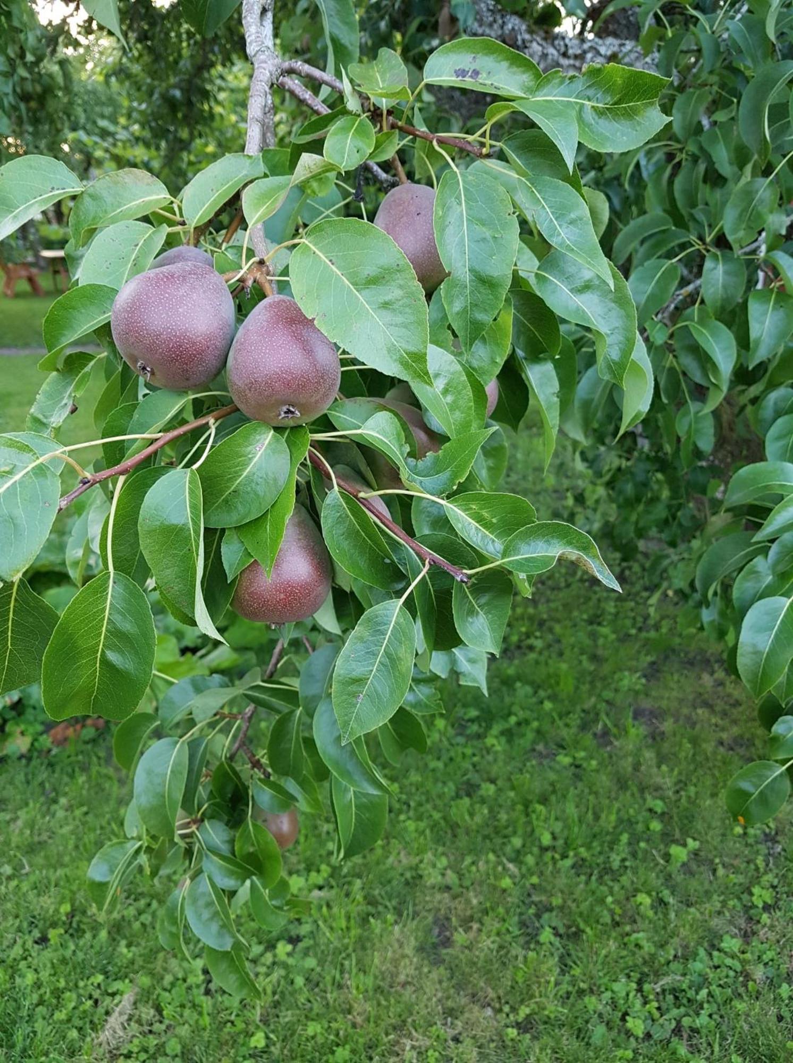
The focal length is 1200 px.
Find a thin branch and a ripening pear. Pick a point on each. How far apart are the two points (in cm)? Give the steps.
Thin branch: pixel (340, 89), depth: about 71.2 cm
Ripening pear: pixel (281, 364), depth: about 58.6 cm
Offset in the image plane: about 18.2 cm
Depth offset = 71.2 - 58.6 = 12.6 cm
Straight-line distance = sqrt(offset in the image plane^2 + depth offset^2) = sqrt(18.2^2 + 12.6^2) = 22.1 cm
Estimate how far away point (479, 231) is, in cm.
61.6
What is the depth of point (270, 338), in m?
0.59
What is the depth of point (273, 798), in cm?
86.1
